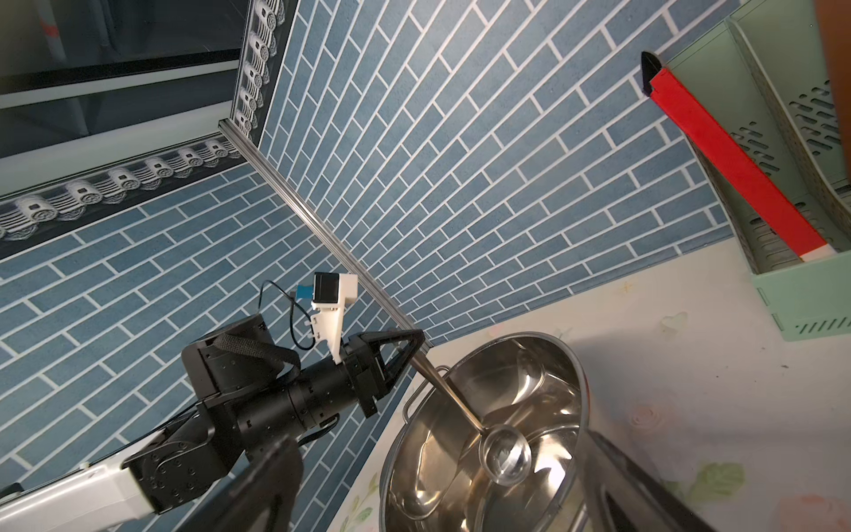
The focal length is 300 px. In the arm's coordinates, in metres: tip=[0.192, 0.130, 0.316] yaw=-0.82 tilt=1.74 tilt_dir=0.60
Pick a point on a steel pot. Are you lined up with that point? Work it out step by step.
Steel pot: at (518, 379)
Going straight down, the gripper lands: below the image
Offset right in the image ≈ -0.012 m
Offset up in the image ≈ 0.301 m
Image right, in the arm's axes = (cos(yaw), sin(yaw)) = (cos(-0.82), sin(-0.82)) = (0.682, -0.731)
Image up, in the arm's axes = (-sin(yaw), cos(yaw)) = (0.731, 0.682)
Move = offset right × image right + offset up × image up = -0.012 × (0.682, -0.731) + 0.301 × (0.731, 0.682) = (0.212, 0.214) m
New position = tip + move = (0.192, 0.130) + (0.212, 0.214) = (0.404, 0.344) m
Distance to move = √(0.212² + 0.214²) = 0.301 m
Lined up (within 0.02 m)? 0.301 ≥ 0.02, so no
